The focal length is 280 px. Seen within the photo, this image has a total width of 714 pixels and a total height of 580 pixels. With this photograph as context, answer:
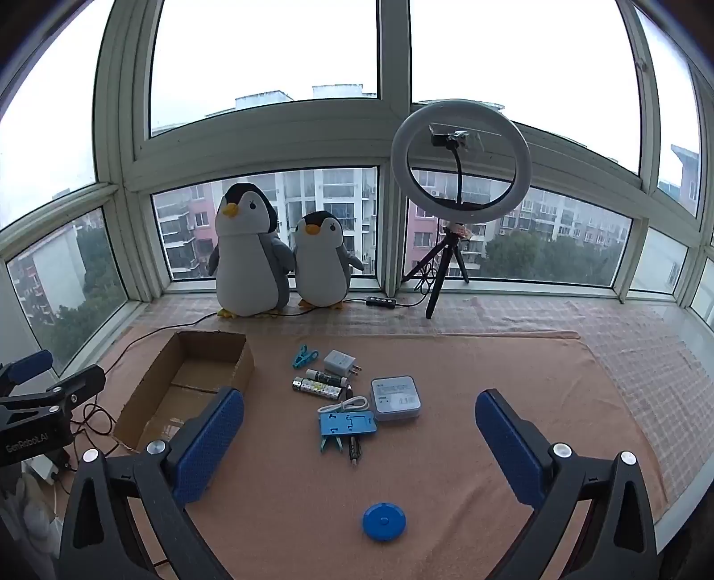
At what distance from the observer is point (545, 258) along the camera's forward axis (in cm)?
68.8

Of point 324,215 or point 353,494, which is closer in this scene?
point 353,494

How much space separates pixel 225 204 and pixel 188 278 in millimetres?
369

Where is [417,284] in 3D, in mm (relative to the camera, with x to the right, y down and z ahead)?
(152, -65, 697)

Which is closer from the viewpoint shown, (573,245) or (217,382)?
(217,382)

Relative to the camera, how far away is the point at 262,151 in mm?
486

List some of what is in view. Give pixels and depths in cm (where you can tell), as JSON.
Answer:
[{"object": "blue clip", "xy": [305, 356], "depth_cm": 49.2}, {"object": "blue round disc", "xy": [384, 521], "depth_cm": 24.6}, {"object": "blue phone stand", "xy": [346, 424], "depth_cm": 36.3}, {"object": "open empty cardboard box", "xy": [147, 393], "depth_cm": 35.0}, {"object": "tripod", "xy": [460, 165]}, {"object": "pale square case", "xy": [396, 397], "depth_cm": 39.3}]

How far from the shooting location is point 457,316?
24.08 inches

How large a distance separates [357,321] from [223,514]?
1.499 feet

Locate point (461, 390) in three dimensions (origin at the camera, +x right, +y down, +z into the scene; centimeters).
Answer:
(17.3, 13.6, 43.0)

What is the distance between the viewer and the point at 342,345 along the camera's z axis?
53.2 cm

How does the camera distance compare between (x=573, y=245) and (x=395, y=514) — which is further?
(x=573, y=245)

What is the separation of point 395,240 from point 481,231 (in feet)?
0.81

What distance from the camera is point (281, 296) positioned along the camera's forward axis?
0.61 m

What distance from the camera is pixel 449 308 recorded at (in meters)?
0.64

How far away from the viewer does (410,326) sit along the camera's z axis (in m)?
0.58

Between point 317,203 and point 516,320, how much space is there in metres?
0.56

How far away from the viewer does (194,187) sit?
22.93 inches
